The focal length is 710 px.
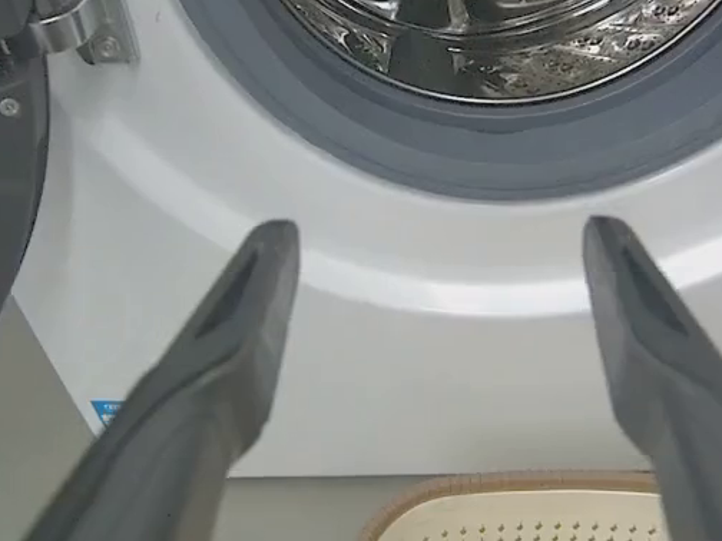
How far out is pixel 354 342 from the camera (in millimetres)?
472

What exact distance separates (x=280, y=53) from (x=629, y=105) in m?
0.203

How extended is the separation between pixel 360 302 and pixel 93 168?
0.549 feet

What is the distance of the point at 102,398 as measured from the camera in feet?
1.761

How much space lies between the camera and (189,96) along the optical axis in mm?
372

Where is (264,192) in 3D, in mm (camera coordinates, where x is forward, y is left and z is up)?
(414, 57, 45)

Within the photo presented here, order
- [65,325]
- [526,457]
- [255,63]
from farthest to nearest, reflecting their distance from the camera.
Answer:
1. [526,457]
2. [65,325]
3. [255,63]

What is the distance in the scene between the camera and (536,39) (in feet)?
1.400

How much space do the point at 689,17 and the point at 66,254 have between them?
0.389 meters

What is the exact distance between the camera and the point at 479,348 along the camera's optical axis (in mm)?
467

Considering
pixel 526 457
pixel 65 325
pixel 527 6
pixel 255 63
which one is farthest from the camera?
pixel 526 457

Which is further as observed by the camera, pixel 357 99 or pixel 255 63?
pixel 357 99

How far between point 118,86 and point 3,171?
0.251 ft

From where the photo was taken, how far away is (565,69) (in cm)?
44.2

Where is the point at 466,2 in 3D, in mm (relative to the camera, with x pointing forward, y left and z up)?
(410, -61, 163)

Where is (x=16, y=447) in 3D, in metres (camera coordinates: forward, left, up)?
(0.688, 0.307, -0.156)

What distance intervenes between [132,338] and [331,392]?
137 millimetres

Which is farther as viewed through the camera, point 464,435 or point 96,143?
point 464,435

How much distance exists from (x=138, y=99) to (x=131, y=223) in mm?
74

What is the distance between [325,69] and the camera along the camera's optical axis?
1.334 feet

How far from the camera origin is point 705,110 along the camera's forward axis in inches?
13.47

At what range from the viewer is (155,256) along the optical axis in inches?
16.88

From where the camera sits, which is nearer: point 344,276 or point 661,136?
point 661,136
